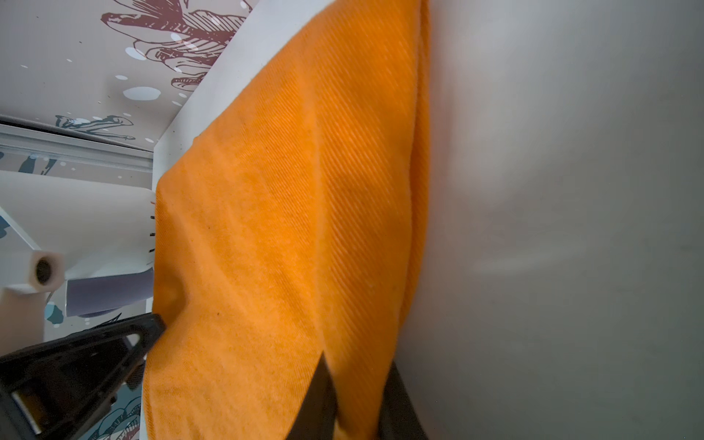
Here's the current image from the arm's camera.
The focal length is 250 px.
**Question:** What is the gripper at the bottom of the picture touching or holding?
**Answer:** Its dark fingertips are at a fold of orange cloth, apparently pinching it.

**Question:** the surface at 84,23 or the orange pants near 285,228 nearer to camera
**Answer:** It's the orange pants near 285,228.

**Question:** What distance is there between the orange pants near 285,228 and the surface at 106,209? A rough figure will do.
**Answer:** Approximately 32 cm.

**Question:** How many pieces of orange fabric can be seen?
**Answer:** There is one piece of orange fabric.

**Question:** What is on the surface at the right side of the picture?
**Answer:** Nothing is on it there; it's a bare, pale greyish-white surface.

